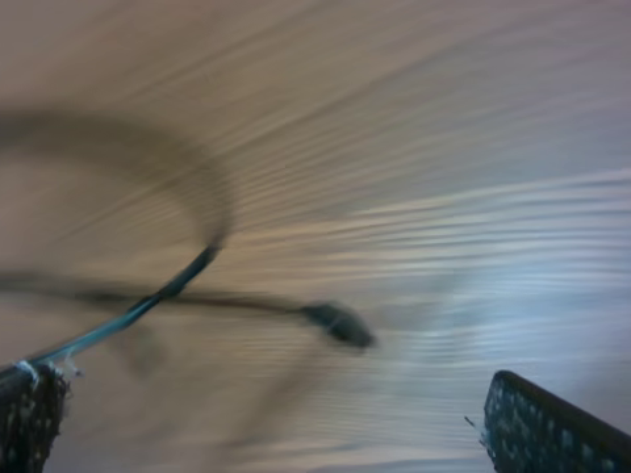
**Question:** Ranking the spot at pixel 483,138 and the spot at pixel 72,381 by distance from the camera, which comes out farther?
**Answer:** The spot at pixel 72,381.

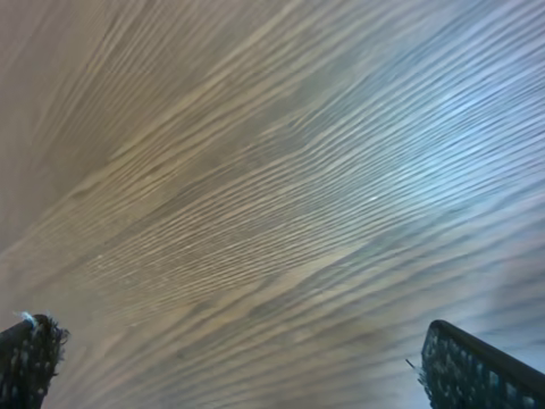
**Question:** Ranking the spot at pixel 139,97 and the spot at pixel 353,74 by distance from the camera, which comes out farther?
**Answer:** The spot at pixel 139,97.

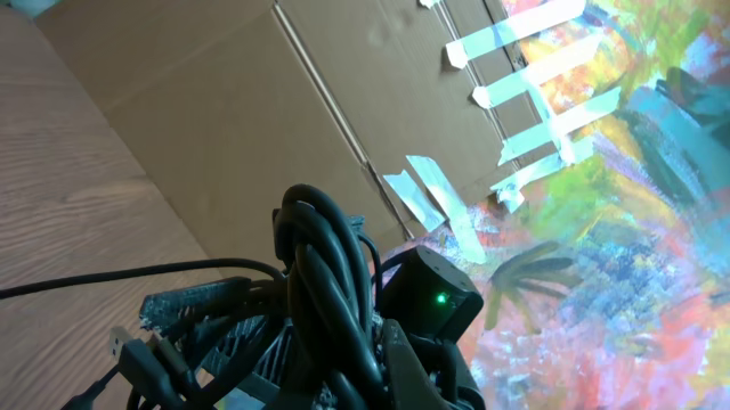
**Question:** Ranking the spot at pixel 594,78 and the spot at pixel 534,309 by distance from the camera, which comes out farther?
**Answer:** The spot at pixel 534,309.

